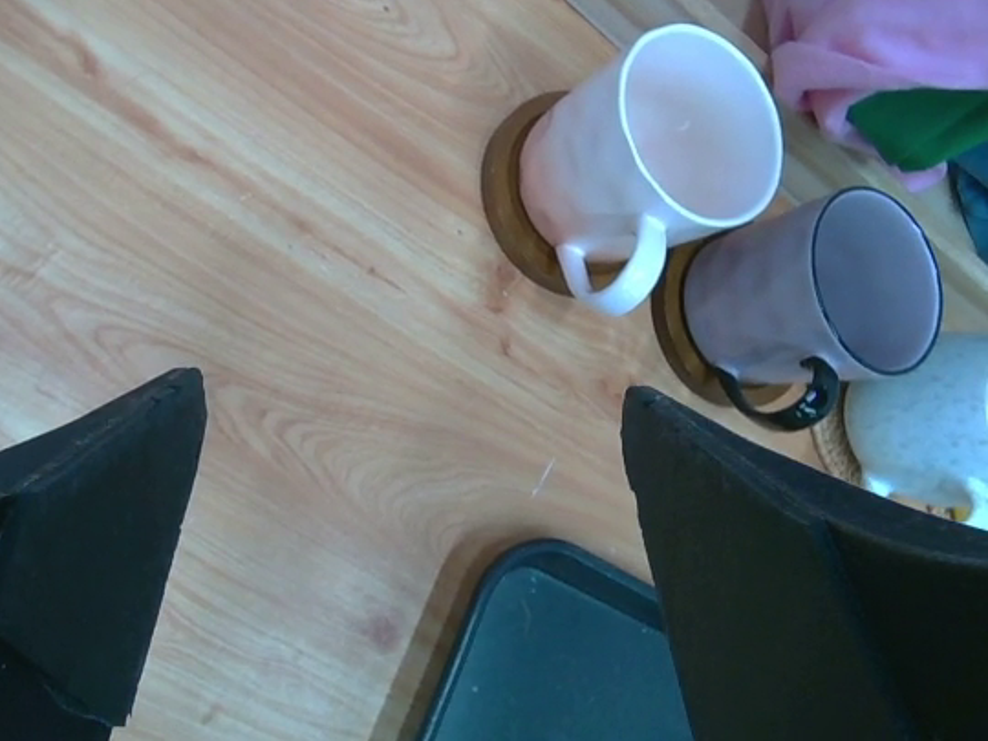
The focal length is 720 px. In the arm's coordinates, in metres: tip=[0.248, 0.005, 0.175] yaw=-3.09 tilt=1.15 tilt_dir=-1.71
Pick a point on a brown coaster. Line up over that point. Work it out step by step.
Brown coaster: pixel (535, 257)
Going straight down, the gripper lands at: (259, 434)
Gap right in the image: about 0.126 m
Gap up in the image: about 0.092 m
Image right, in the arm's axes = (cos(yaw), sin(yaw)) = (cos(-3.09), sin(-3.09)) = (-0.999, -0.052)
Image up, in the arm's axes = (-sin(yaw), cos(yaw)) = (0.052, -0.999)
Move = gap right * image right + gap up * image up = 0.126 * (-0.999, -0.052) + 0.092 * (0.052, -0.999) = (-0.121, -0.098) m
New position = tip + move = (0.248, 0.005) + (-0.121, -0.098) = (0.127, -0.093) m
Length of the move = sqrt((-0.121)^2 + (-0.098)^2) = 0.156 m
Lined up before the move (within 0.02 m)? 0.156 >= 0.02, so no
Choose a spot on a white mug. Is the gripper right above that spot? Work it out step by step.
White mug: pixel (619, 160)
Going straight down, the gripper lands at: (259, 434)
Gap right in the image: about 0.116 m
Gap up in the image: about 0.107 m
Image right, in the arm's axes = (cos(yaw), sin(yaw)) = (cos(-3.09), sin(-3.09)) = (-0.999, -0.052)
Image up, in the arm's axes = (-sin(yaw), cos(yaw)) = (0.052, -0.999)
Move = gap right * image right + gap up * image up = 0.116 * (-0.999, -0.052) + 0.107 * (0.052, -0.999) = (-0.110, -0.113) m
New position = tip + move = (0.248, 0.005) + (-0.110, -0.113) = (0.138, -0.108) m
Length of the move = sqrt((-0.110)^2 + (-0.113)^2) = 0.158 m
Lined up (within 0.02 m)? 0.158 >= 0.02, so no
